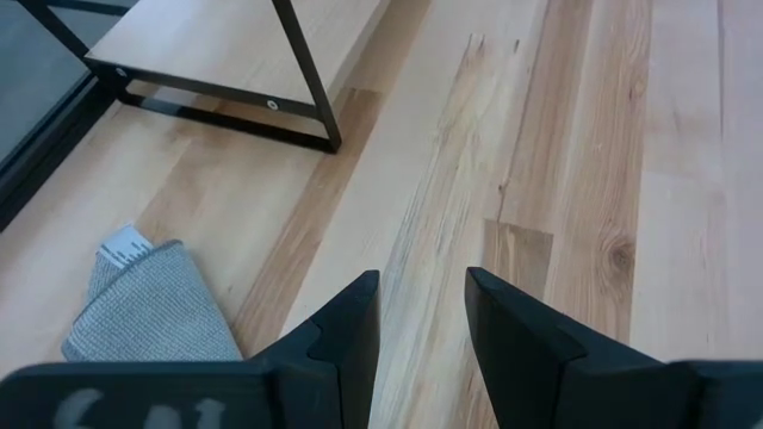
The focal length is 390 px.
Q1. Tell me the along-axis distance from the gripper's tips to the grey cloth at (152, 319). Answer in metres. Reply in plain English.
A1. Measured along the approach axis, the fingertips are short of the grey cloth at (152, 319) by 0.068 metres.

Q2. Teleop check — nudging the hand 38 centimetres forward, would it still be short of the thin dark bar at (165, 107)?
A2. No.

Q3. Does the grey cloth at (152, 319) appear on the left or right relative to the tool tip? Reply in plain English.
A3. To bring the tool in line with the grey cloth at (152, 319), nudge it left.

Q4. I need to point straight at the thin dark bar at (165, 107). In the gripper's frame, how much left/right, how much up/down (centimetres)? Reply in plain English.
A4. The in-plane displacement from the gripper axis to the thin dark bar at (165, 107) amounts to 18.9 centimetres to the left and 3.4 centimetres up.

